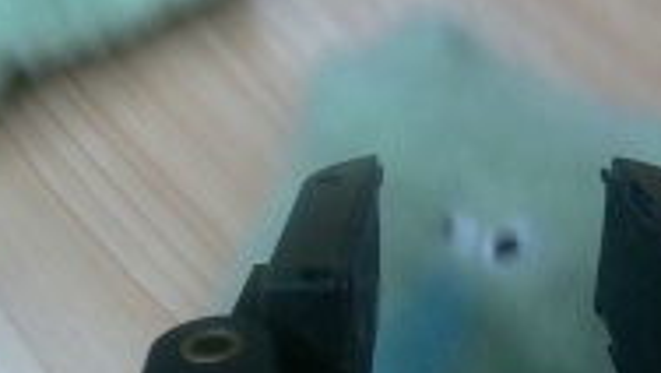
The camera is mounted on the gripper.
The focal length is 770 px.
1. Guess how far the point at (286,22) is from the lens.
16.5 centimeters
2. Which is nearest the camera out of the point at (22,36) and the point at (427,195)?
The point at (427,195)
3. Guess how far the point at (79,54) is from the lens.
16.4 centimeters
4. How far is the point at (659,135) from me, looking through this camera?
14.5 centimeters
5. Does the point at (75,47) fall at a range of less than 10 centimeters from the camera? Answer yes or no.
No
